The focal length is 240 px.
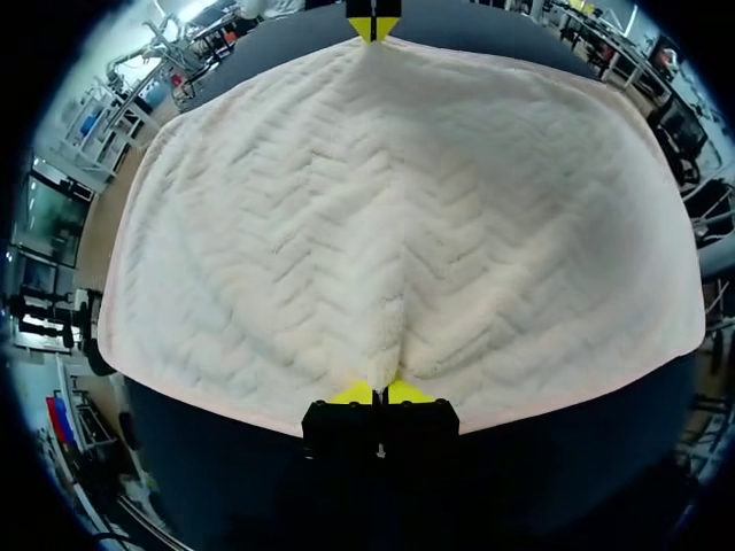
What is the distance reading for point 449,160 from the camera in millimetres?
132

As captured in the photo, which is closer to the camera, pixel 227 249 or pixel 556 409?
pixel 556 409

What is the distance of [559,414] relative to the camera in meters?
0.099

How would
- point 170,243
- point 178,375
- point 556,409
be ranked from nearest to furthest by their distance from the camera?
point 556,409 < point 178,375 < point 170,243

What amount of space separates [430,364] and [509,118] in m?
0.186

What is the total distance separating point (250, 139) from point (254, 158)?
0.092ft

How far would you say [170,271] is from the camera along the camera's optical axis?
0.140 metres

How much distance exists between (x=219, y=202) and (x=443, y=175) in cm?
15.7

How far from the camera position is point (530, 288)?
4.49 inches

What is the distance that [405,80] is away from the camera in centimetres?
15.1

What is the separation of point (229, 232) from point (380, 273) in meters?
0.107

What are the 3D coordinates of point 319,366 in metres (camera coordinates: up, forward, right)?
(-0.042, 0.117, -0.030)

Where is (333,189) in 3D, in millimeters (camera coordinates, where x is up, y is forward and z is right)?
(57, 136, -26)

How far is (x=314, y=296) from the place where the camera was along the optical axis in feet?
0.409

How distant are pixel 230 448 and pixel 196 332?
8.1 centimetres

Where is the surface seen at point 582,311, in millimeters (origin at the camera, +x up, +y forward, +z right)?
(-16, 108, 124)

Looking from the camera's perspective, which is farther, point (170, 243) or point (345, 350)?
point (170, 243)

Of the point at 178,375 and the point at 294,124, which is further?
the point at 294,124

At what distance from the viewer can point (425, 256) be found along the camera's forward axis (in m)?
0.123

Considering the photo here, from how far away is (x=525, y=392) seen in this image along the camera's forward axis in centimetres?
10.6

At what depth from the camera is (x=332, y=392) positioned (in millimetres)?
114

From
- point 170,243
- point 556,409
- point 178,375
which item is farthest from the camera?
point 170,243

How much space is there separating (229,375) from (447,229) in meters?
0.154
